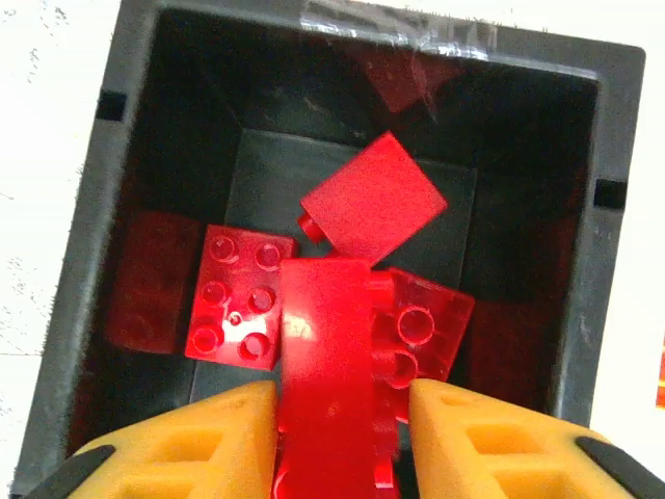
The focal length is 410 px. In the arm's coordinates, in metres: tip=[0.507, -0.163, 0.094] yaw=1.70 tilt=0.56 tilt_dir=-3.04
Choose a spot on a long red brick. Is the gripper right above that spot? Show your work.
Long red brick: at (327, 355)
Going straight down, the gripper lands at: (343, 398)
Error right in the image: about -0.003 m
Error up in the image: about 0.010 m
Image right, in the arm's axes = (cos(yaw), sin(yaw)) = (cos(1.70), sin(1.70)) = (-0.129, 0.992)
Image up, in the arm's axes = (-sin(yaw), cos(yaw)) = (-0.992, -0.129)
Move = error right * image right + error up * image up = -0.003 * (-0.129, 0.992) + 0.010 * (-0.992, -0.129) = (-0.010, -0.004) m
Goal = tip + move = (0.507, -0.163) + (-0.010, -0.004) = (0.497, -0.167) m
Distance to move = sqrt((-0.010)^2 + (-0.004)^2) = 0.011 m
Lined up (within 0.02 m)? 0.011 < 0.02, so yes
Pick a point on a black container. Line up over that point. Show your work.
Black container: at (95, 230)
Going straight down, the gripper lands at: (343, 398)
Error right in the image: about -0.053 m
Error up in the image: about 0.039 m
Image right, in the arm's axes = (cos(yaw), sin(yaw)) = (cos(1.70), sin(1.70)) = (-0.129, 0.992)
Image up, in the arm's axes = (-sin(yaw), cos(yaw)) = (-0.992, -0.129)
Move = error right * image right + error up * image up = -0.053 * (-0.129, 0.992) + 0.039 * (-0.992, -0.129) = (-0.032, -0.058) m
Goal = tip + move = (0.507, -0.163) + (-0.032, -0.058) = (0.475, -0.221) m
Distance to move = sqrt((-0.032)^2 + (-0.058)^2) = 0.066 m
Lined up already (within 0.02 m)? 0.066 >= 0.02, so no
